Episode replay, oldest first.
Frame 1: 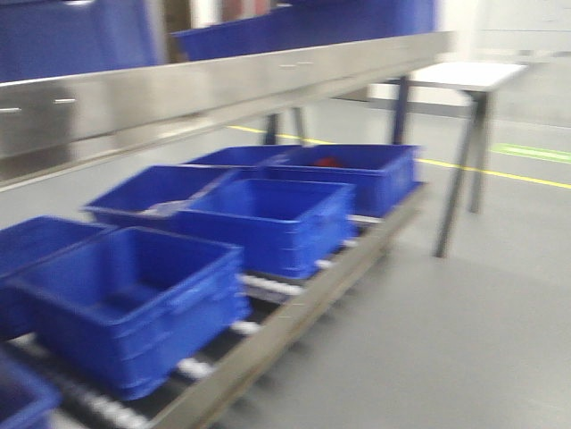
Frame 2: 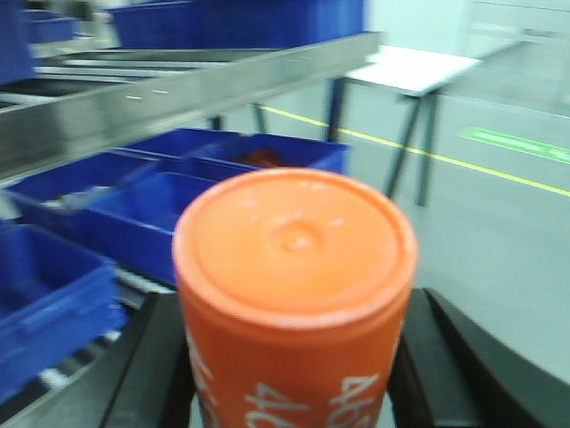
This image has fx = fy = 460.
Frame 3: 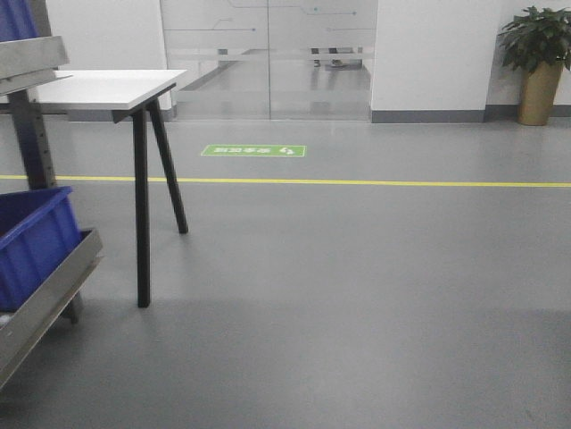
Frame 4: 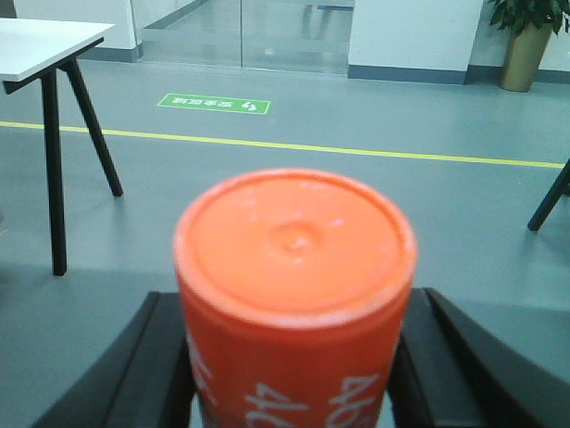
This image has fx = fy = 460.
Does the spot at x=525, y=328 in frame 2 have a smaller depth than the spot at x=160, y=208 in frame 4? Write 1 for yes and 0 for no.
1
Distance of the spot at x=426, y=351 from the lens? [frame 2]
9.2 centimetres.
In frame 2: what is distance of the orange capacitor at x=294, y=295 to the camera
7.7 centimetres.
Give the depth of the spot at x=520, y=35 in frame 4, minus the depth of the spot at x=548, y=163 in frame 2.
66.4 centimetres.
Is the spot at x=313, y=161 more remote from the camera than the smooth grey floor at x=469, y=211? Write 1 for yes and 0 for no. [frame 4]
1
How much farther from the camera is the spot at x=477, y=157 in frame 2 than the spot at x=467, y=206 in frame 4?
82.0 centimetres.
